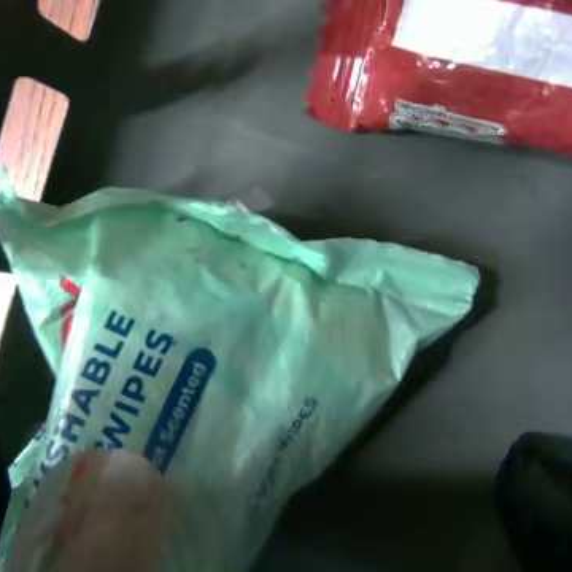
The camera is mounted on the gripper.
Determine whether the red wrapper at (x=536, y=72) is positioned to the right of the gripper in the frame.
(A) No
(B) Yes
B
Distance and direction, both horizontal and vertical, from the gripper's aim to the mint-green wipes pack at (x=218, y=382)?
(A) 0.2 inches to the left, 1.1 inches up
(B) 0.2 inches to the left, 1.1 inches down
A
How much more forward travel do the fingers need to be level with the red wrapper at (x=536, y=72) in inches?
0.5 inches
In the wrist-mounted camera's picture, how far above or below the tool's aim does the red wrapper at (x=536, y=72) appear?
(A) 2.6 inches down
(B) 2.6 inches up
B
